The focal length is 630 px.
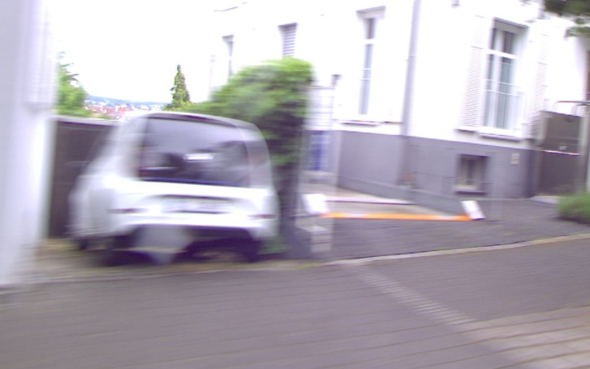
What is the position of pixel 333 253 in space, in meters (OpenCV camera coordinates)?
(0.41, 0.68, 6.62)

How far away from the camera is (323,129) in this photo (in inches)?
263

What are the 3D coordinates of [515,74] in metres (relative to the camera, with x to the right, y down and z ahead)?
(4.67, -2.22, 12.92)

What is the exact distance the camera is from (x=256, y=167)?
6673 millimetres

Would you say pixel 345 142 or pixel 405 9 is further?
pixel 345 142

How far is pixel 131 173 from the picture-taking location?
19.5 ft

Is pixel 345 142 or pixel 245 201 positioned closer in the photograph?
pixel 245 201

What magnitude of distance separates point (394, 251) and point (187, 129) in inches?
98.7

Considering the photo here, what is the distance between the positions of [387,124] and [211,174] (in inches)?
253

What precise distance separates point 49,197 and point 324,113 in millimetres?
7094

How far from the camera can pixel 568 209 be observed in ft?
30.9

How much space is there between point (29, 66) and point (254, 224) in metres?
2.44

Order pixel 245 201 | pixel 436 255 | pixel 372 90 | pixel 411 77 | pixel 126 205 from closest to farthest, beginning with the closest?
pixel 126 205 → pixel 245 201 → pixel 436 255 → pixel 411 77 → pixel 372 90

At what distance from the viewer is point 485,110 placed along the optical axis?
12678mm

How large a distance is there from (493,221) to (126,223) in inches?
196

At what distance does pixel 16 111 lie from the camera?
5.04m

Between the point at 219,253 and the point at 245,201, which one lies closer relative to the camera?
the point at 245,201

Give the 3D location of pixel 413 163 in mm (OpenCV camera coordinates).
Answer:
(2181, -356, 11438)

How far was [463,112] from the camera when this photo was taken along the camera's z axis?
39.2 ft

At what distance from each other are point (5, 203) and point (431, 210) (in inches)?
213

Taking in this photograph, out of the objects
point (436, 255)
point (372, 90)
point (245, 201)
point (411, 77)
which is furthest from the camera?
point (372, 90)

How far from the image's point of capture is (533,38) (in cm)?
1281

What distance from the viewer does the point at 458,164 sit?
1247cm
